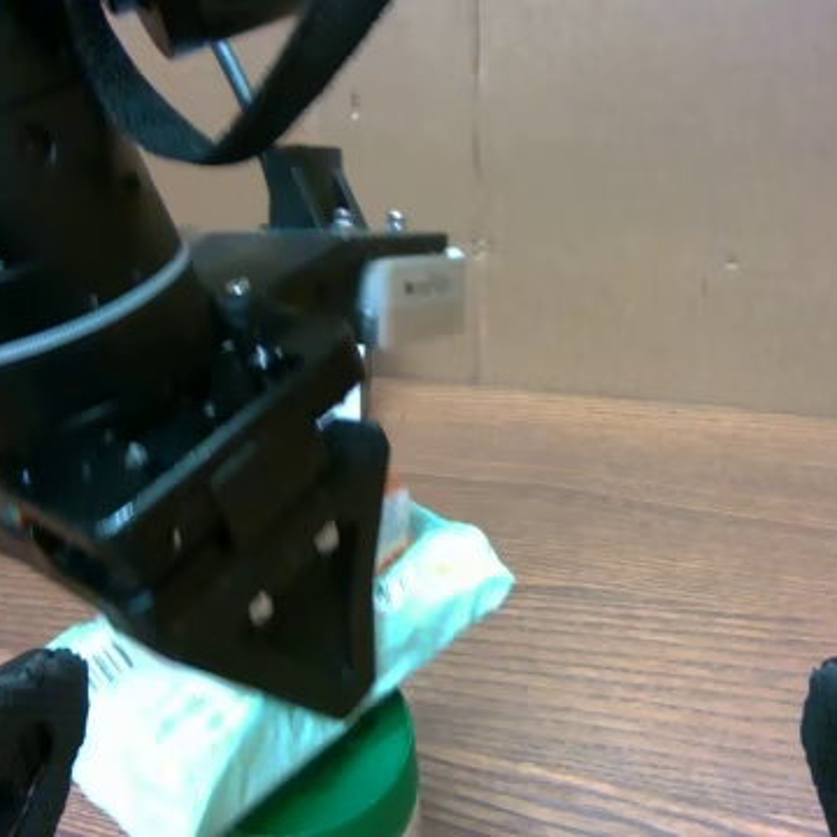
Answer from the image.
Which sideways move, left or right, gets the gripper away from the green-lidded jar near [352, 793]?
Right
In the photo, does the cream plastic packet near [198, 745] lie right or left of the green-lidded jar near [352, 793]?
Left
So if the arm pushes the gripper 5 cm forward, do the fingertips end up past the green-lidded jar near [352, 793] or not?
No
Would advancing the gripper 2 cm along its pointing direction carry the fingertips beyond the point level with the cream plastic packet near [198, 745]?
No
